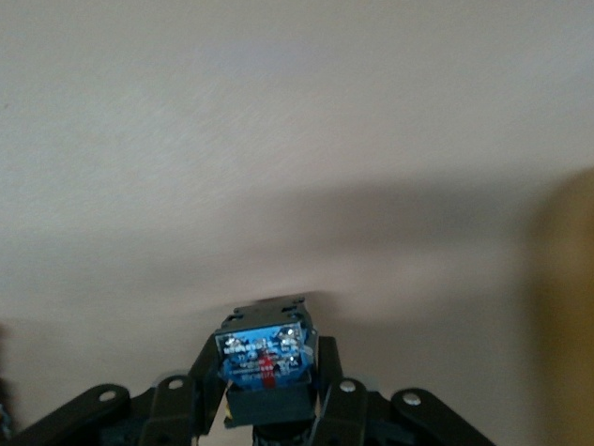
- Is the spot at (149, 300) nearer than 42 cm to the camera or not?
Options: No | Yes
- Yes
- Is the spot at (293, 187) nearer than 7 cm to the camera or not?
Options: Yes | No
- No
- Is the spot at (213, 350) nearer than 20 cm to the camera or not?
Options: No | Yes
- Yes
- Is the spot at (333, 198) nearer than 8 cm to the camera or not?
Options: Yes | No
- No
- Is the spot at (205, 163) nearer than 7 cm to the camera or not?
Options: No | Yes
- No
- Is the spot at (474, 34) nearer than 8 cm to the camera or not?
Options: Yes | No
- No
